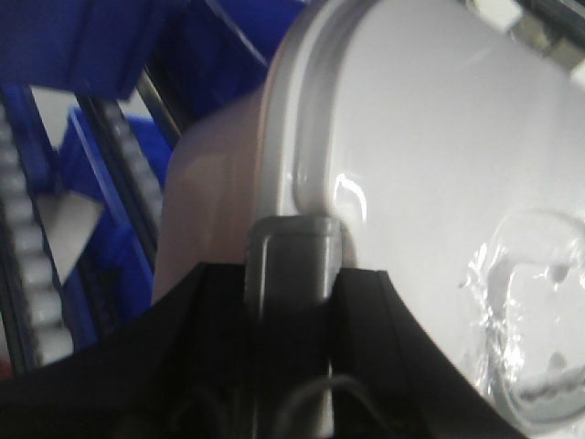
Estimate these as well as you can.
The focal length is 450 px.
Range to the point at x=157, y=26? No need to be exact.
Around 58cm
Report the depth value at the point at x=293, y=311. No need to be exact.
Around 10cm
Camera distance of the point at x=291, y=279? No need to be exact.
Around 11cm
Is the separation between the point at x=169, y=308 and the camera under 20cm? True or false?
True
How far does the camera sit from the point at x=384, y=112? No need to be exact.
Around 14cm
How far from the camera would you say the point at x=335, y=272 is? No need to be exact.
Around 11cm
